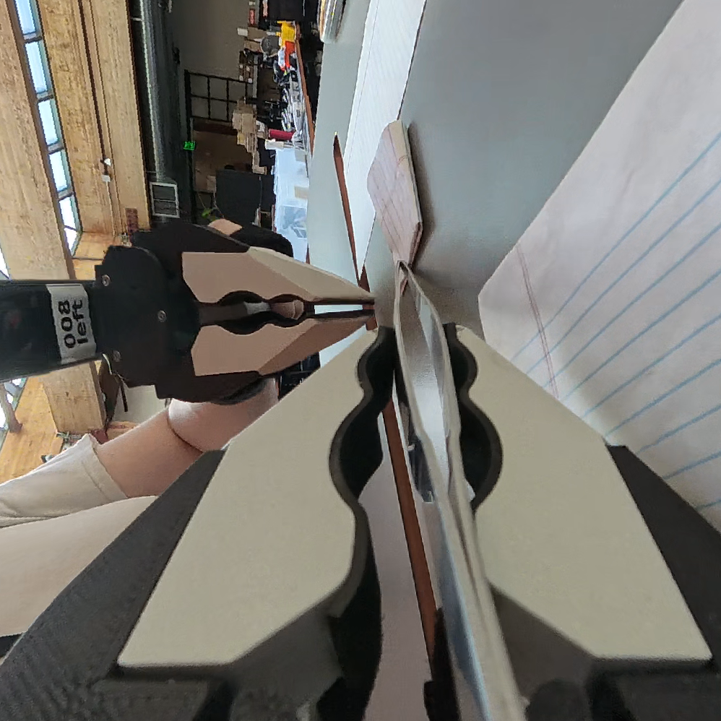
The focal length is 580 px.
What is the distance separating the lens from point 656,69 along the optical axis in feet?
0.330

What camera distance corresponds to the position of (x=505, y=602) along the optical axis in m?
0.067

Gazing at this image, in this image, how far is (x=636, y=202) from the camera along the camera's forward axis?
10.4 cm

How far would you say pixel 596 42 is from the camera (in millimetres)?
119

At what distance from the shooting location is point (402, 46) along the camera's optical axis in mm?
282

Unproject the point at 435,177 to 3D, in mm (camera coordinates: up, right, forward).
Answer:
(70, 31, 224)

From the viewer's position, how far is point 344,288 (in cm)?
26.7

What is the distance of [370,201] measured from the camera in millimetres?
347

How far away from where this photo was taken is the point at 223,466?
9.4 centimetres

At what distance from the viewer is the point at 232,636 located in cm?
6.7
